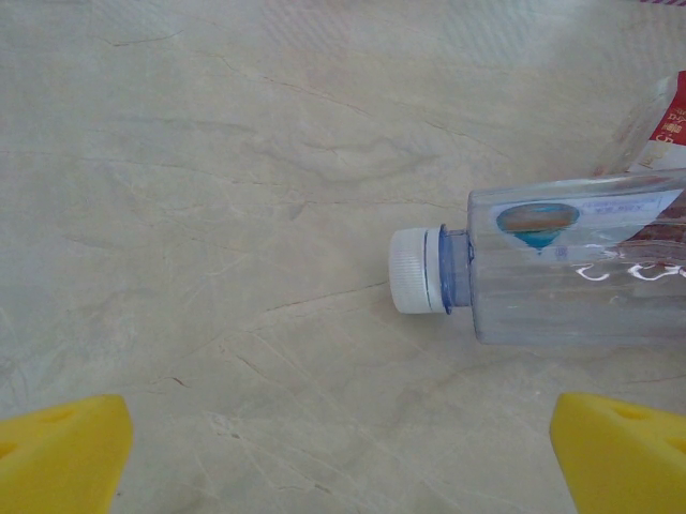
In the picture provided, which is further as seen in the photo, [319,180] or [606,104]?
[606,104]

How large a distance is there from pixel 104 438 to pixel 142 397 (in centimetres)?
6.1

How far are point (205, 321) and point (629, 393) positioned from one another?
0.529 feet

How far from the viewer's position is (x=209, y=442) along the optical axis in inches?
5.28

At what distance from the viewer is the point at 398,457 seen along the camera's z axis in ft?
0.447

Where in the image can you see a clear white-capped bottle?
[568,273]

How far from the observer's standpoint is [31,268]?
0.165m

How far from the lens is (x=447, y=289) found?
0.145 meters

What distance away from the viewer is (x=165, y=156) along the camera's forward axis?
208 millimetres

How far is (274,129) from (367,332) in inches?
4.99

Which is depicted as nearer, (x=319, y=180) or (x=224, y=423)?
(x=224, y=423)

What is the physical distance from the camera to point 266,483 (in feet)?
0.422

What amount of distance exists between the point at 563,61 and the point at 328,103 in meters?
0.183

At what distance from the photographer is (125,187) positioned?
19.4 centimetres

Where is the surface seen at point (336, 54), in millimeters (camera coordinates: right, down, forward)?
(-1, -136, 278)

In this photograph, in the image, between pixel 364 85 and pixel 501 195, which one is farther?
pixel 364 85

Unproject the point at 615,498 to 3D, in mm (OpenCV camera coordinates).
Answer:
(50, 43, 74)

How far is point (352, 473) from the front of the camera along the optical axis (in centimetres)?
13.2
